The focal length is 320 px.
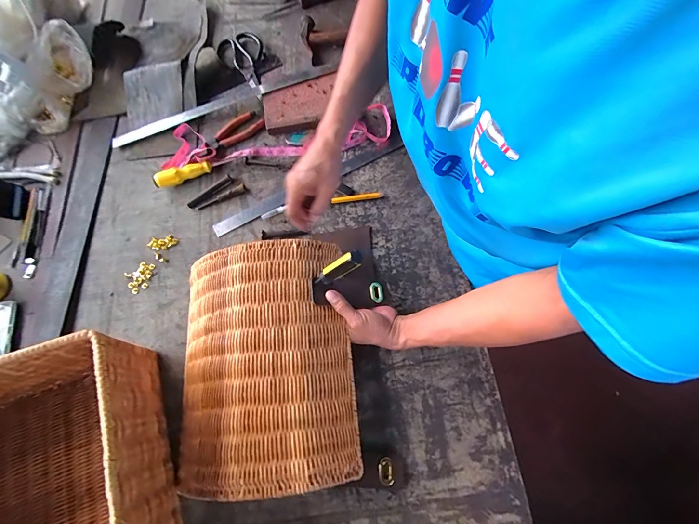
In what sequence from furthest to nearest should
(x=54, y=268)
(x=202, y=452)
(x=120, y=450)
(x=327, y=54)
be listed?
(x=327, y=54)
(x=54, y=268)
(x=202, y=452)
(x=120, y=450)

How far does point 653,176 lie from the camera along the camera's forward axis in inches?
6.63

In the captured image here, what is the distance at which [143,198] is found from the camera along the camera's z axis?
0.618m

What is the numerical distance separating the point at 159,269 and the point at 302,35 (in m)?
0.601

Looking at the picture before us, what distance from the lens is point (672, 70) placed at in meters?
0.145

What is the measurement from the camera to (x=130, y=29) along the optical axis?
808mm

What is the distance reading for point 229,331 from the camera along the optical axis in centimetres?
44.2

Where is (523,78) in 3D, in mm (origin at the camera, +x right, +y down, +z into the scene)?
(110, -116, 204)

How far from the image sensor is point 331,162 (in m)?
0.459

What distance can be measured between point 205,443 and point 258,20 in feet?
2.994

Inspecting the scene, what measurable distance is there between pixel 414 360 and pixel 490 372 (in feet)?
0.382

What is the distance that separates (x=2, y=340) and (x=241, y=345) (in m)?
0.440

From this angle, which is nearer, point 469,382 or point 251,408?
point 251,408

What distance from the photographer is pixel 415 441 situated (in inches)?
18.18

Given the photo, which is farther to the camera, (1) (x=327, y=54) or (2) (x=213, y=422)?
(1) (x=327, y=54)

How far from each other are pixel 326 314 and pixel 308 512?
0.270 metres

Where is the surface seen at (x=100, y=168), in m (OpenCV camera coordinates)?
(-0.497, -0.188, 0.647)

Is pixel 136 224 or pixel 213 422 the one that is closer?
pixel 213 422

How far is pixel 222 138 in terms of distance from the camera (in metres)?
0.656

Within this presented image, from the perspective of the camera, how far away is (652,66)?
5.88 inches

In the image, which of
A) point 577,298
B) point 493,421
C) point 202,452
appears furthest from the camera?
point 493,421

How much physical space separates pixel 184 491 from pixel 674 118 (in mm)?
573

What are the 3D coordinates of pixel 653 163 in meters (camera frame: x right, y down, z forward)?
(0.156, -0.050, 0.165)
